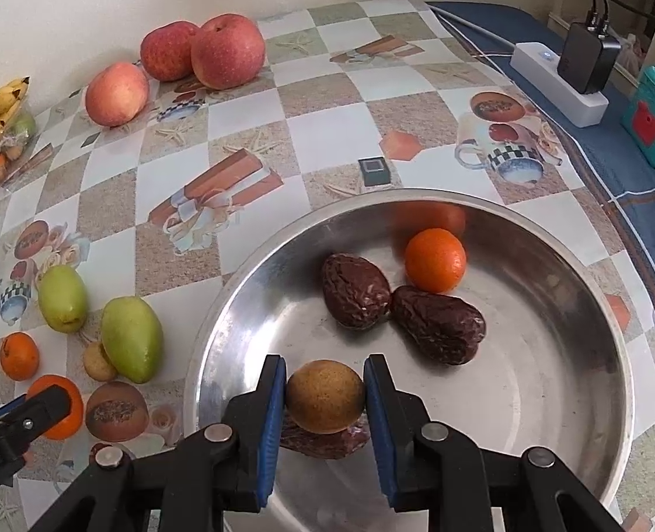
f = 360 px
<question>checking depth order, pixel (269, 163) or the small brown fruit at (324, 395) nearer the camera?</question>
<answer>The small brown fruit at (324, 395), I think.</answer>
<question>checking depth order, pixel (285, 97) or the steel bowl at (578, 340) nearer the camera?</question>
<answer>The steel bowl at (578, 340), I think.</answer>
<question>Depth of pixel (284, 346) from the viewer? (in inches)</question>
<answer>Estimated at 7.8 inches.</answer>
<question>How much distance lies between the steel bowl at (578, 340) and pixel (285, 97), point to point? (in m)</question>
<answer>Looks like 0.293 metres.</answer>
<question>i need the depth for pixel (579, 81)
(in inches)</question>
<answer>Maybe 9.7 inches.</answer>
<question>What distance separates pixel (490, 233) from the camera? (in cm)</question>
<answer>Somewhere near 19.7 centimetres.</answer>
